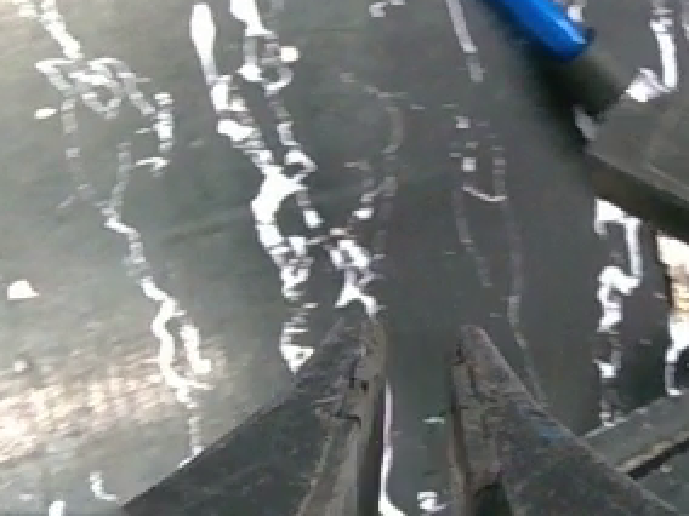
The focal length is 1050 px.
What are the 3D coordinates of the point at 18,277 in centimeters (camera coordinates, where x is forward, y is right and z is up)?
(25.6, -7.7, -0.4)

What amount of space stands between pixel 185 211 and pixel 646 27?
0.664 ft

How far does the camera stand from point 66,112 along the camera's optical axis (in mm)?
262

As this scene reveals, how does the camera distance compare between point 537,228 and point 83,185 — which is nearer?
point 83,185

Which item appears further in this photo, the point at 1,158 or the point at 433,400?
the point at 433,400

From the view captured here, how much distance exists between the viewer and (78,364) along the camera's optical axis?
0.264 metres

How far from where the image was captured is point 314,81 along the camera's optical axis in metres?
0.303

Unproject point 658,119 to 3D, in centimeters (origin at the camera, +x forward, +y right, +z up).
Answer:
(20.2, 6.2, 2.7)

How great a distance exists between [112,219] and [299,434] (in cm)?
17.8

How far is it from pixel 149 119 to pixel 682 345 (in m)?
0.232

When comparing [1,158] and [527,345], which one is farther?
[527,345]

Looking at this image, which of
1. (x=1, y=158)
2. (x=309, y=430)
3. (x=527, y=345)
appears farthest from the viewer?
(x=527, y=345)

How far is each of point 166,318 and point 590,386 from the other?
6.52 inches

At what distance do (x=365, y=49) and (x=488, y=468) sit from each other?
235 millimetres

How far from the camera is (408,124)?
32.3cm

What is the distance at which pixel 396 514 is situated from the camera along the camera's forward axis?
32.1 centimetres

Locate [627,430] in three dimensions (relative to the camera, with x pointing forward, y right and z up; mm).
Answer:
(381, 104, -63)

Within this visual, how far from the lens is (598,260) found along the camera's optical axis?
0.371m

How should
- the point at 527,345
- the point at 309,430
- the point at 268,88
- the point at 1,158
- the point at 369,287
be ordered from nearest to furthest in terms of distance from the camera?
the point at 309,430, the point at 1,158, the point at 268,88, the point at 369,287, the point at 527,345

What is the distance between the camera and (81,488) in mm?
266

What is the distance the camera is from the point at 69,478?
10.39 inches

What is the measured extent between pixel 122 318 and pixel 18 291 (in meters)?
0.027

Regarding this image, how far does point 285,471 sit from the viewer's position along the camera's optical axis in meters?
0.091
